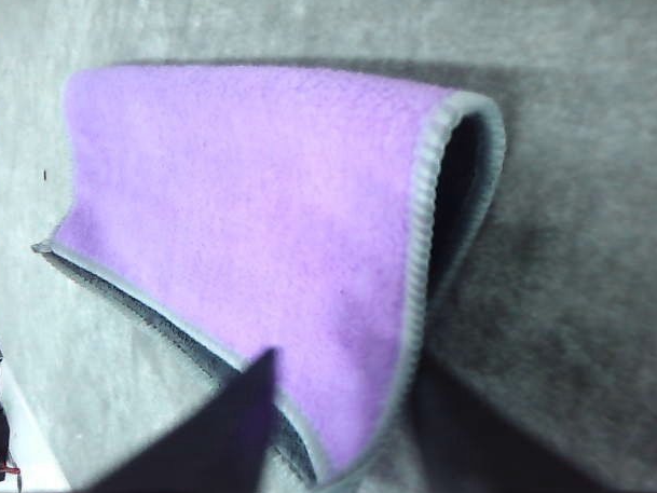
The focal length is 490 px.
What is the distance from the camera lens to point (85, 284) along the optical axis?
10.04 inches

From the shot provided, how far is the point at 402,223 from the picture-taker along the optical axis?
103 mm

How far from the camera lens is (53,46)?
13.81 inches

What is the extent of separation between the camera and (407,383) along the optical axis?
0.109 meters

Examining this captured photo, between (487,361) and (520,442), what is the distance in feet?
0.127

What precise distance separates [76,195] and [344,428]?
0.733ft

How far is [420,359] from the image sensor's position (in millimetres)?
115

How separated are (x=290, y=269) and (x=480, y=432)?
0.252 ft

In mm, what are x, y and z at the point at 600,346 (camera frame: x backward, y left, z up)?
(-98, -55, -20)

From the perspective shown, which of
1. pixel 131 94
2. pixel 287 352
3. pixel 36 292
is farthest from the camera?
pixel 36 292

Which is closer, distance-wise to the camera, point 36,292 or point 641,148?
point 641,148

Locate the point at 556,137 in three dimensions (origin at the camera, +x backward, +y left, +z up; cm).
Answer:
(-10.4, -4.9, 2.3)

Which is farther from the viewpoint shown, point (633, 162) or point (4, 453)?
point (4, 453)

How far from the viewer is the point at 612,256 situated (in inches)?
3.81

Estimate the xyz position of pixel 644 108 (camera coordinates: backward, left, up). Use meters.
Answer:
(-0.093, -0.061, 0.027)

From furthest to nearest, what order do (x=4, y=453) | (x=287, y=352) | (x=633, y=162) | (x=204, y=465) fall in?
(x=4, y=453) → (x=287, y=352) → (x=633, y=162) → (x=204, y=465)

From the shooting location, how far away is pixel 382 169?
10.5 cm

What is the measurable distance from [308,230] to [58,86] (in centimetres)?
29.4

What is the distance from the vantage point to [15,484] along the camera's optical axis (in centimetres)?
43.1

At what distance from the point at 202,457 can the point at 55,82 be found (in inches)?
13.87

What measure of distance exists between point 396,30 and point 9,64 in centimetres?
44.4

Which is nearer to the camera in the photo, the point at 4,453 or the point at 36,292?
the point at 36,292

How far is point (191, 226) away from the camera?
0.628 ft
